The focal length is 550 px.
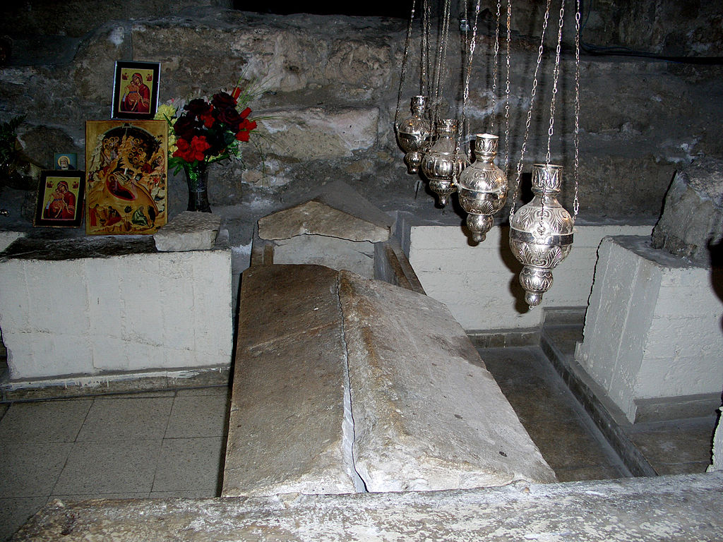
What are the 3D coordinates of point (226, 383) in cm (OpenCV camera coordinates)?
(-81, 68, 329)

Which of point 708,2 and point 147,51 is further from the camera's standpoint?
point 708,2

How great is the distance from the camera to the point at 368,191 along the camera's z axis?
4.09m

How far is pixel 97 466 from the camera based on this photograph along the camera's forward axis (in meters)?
2.64

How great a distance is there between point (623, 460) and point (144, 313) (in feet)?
8.81

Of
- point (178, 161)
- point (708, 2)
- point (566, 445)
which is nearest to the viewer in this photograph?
point (566, 445)

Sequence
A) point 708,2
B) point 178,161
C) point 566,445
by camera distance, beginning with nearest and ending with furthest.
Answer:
point 566,445, point 178,161, point 708,2

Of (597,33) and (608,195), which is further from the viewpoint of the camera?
(597,33)

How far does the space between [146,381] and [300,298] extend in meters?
1.34

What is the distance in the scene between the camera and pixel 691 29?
441 cm

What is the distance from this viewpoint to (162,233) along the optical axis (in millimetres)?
3033

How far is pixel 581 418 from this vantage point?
10.3 ft

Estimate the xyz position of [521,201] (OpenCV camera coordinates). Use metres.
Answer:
(1.17, -0.51, 4.01)

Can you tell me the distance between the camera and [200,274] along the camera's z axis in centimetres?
310

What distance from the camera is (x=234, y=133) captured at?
3445 millimetres

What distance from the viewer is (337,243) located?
369 centimetres

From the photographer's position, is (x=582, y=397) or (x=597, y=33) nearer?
(x=582, y=397)

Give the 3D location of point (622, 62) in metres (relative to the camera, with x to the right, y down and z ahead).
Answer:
(2.00, -1.60, 4.19)

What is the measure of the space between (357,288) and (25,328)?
1.92 m

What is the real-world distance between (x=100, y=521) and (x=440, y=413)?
0.97m

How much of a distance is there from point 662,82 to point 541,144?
3.56ft

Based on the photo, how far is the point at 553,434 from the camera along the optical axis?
119 inches

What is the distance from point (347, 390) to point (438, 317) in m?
0.74
